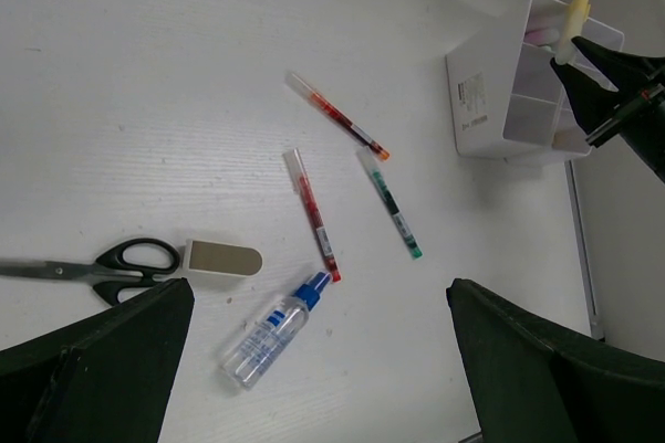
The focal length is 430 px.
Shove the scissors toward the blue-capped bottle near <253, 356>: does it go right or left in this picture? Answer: Right
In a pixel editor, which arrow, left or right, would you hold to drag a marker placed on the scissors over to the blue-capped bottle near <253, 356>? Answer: Right
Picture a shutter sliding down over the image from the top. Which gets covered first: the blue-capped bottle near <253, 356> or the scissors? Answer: The scissors
